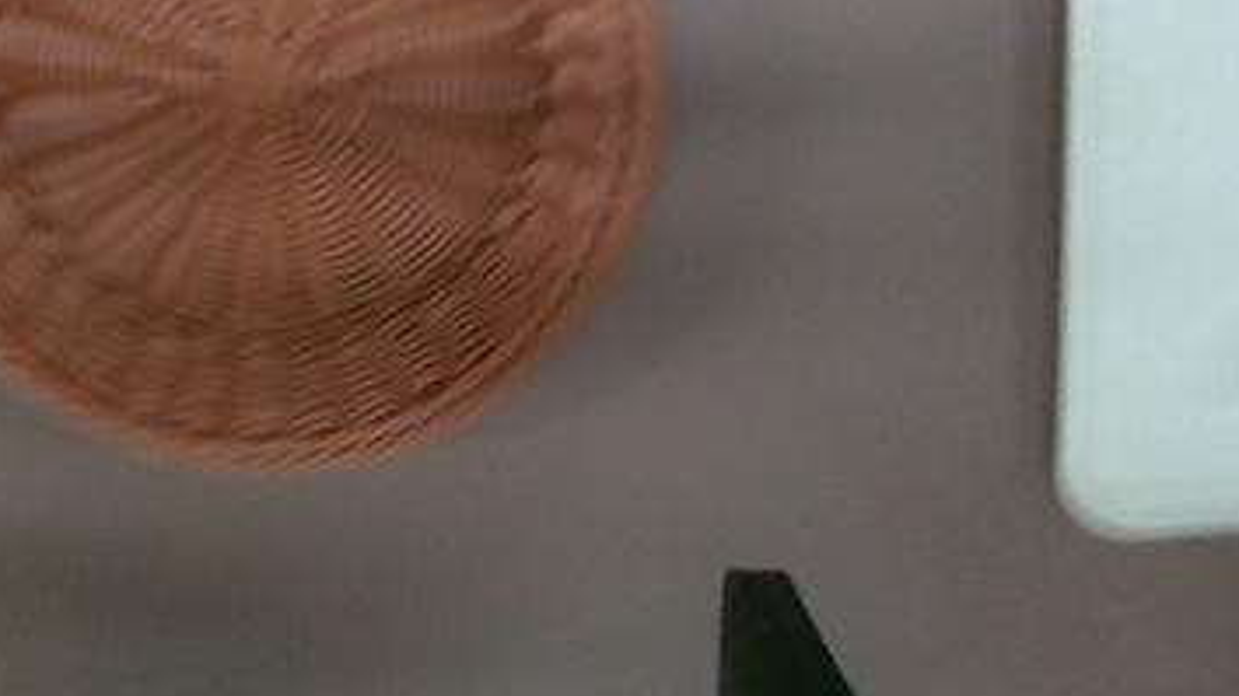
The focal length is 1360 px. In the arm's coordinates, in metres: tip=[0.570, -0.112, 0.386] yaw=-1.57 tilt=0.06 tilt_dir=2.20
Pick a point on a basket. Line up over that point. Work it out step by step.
Basket: pixel (260, 75)
Where the gripper would land: (445, 97)
Error right in the image ≈ -0.072 m
Error up in the image ≈ 0.009 m
Image right, in the arm's axes = (cos(yaw), sin(yaw)) = (cos(-1.57), sin(-1.57)) = (0.001, -1.000)
Image up, in the arm's axes = (-sin(yaw), cos(yaw)) = (1.000, 0.001)
Move = error right · image right + error up · image up = -0.072 · (0.001, -1.000) + 0.009 · (1.000, 0.001) = (0.009, 0.072) m
Target = tip + move = (0.570, -0.112) + (0.009, 0.072) = (0.579, -0.040) m
Distance to move = √(0.009² + 0.072²) = 0.073 m
Lined up before the move (within 0.02 m)? 0.073 ≥ 0.02, so no
